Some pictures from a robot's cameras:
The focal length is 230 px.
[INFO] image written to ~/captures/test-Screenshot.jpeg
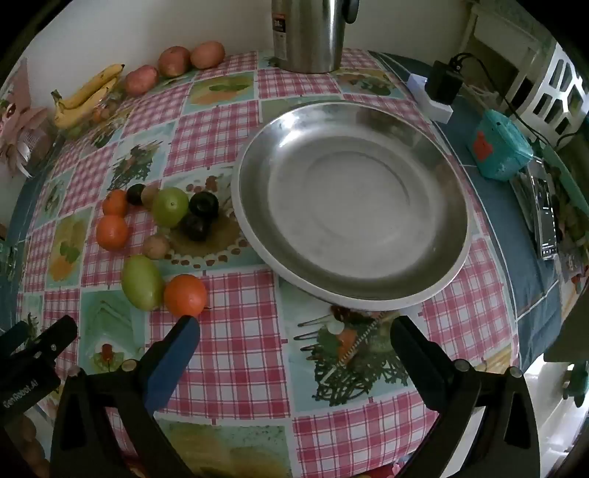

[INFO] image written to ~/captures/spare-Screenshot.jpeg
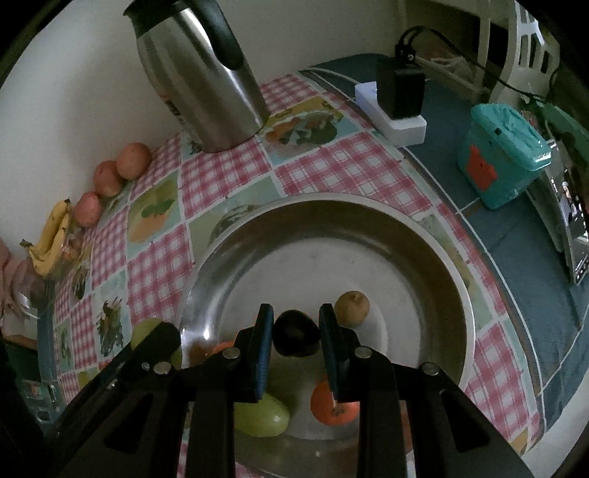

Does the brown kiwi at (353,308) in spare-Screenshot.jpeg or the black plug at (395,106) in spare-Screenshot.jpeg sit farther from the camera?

the black plug

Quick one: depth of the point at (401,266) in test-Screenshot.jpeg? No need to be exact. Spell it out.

eighteen centimetres

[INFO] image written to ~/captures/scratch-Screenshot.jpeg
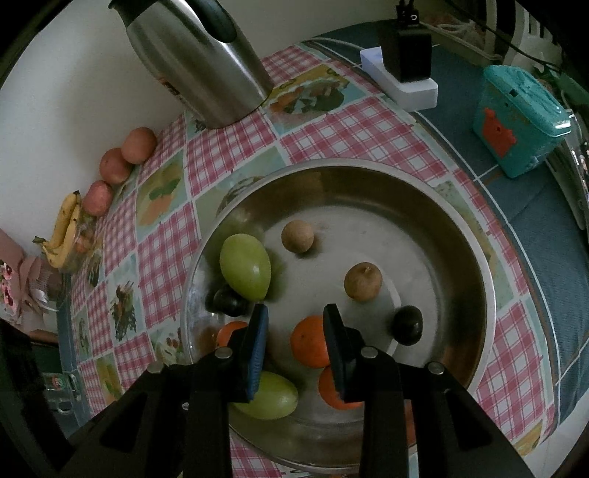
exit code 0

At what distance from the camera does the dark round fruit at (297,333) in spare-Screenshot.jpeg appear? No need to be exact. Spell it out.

eleven centimetres

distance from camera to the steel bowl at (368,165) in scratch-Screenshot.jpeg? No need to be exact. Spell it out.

fifteen centimetres

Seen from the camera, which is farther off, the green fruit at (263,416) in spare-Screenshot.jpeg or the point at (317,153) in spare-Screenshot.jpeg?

the point at (317,153) in spare-Screenshot.jpeg

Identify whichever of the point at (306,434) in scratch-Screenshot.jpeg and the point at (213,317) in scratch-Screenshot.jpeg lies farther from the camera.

the point at (213,317) in scratch-Screenshot.jpeg

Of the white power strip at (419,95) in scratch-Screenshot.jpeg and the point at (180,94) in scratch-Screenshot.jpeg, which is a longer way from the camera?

the point at (180,94) in scratch-Screenshot.jpeg

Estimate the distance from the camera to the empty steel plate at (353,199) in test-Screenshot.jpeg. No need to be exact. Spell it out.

twenty-one centimetres

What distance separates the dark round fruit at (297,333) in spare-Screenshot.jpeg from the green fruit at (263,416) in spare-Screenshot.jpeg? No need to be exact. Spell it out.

eight centimetres

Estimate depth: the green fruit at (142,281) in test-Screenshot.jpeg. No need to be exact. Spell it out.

fifteen centimetres

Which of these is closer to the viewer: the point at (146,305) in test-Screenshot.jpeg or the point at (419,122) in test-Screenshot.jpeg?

the point at (146,305) in test-Screenshot.jpeg

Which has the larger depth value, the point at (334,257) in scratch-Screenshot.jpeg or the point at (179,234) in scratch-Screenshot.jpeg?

the point at (179,234) in scratch-Screenshot.jpeg

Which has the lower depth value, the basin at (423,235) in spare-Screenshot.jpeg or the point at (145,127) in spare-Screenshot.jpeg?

the basin at (423,235) in spare-Screenshot.jpeg

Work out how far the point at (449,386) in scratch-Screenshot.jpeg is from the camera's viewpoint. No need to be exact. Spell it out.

six centimetres

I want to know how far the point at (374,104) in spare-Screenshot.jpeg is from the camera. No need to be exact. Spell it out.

twenty-one centimetres

